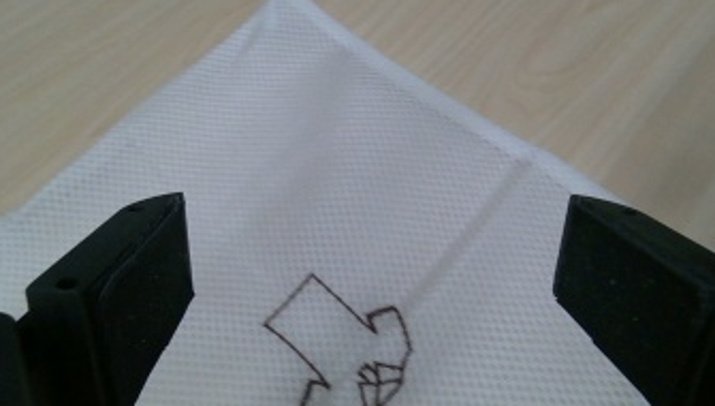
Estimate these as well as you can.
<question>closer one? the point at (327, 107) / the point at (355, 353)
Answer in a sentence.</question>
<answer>Of the point at (327, 107) and the point at (355, 353), nearest the camera position is the point at (355, 353).</answer>
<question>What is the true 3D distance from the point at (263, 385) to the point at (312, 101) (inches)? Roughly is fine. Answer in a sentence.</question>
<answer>distance from the point at (263, 385) to the point at (312, 101) is roughly 6 inches</answer>
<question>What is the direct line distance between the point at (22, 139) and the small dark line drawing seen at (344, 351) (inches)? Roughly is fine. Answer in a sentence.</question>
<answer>The vector from the point at (22, 139) to the small dark line drawing seen at (344, 351) has a length of 9 inches.</answer>
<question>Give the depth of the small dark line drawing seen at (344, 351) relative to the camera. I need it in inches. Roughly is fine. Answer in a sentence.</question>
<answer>The small dark line drawing seen at (344, 351) sits 8 inches from the camera.</answer>
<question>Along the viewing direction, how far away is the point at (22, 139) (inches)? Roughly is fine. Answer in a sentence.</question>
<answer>Along the camera's viewing axis, the point at (22, 139) is 11 inches out.</answer>
